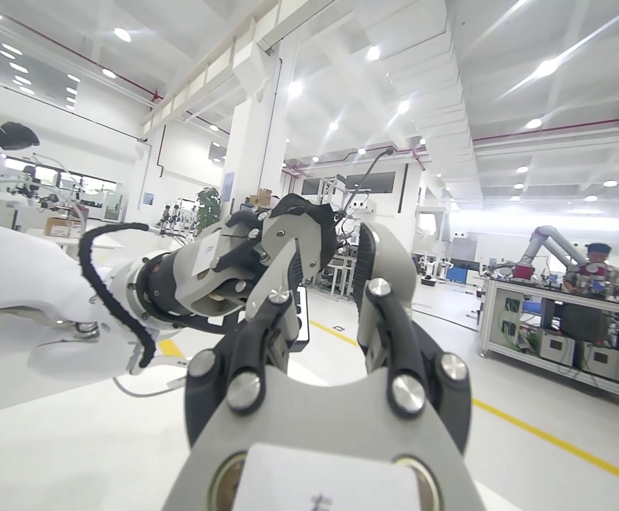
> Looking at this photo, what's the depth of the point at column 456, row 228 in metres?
6.30
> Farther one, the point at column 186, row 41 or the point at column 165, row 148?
point at column 165, row 148
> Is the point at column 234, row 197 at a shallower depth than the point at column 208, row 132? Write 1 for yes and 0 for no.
1
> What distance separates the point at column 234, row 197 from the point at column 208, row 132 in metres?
3.34
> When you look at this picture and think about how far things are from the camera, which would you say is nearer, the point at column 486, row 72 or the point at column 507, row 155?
point at column 486, row 72
